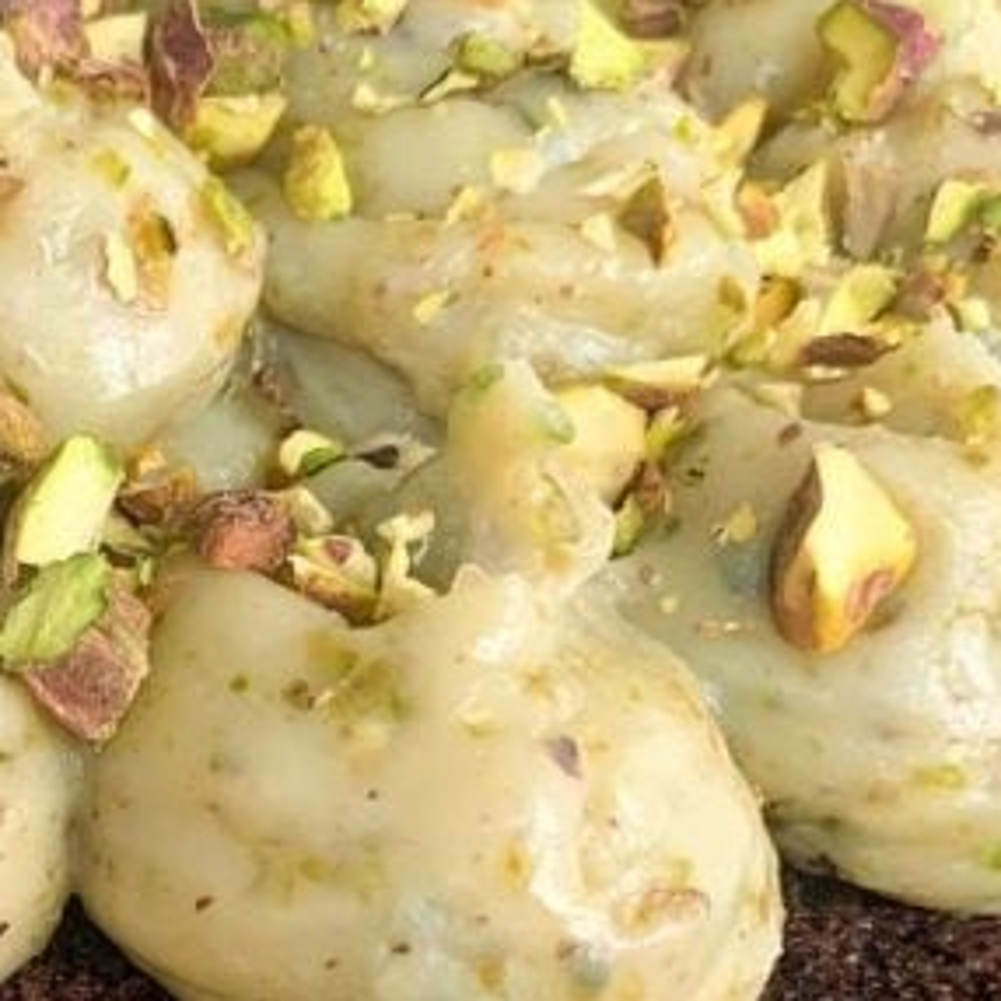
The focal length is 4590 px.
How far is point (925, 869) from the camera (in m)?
0.315
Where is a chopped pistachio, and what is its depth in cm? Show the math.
Position in the image: (838, 554)
Opposite edges: (817, 656), (855, 456)
Span in pixels = √((855 - 817)² + (656 - 456)²) = 204 px
True span ≈ 1.3 cm
Depth = focal length · true span / span in pixels = 4590 · 1.3 / 204 = 29.2 cm
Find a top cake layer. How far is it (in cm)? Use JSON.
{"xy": [208, 432], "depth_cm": 33.3}
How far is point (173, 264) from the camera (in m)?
0.325
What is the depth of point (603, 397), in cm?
32.0
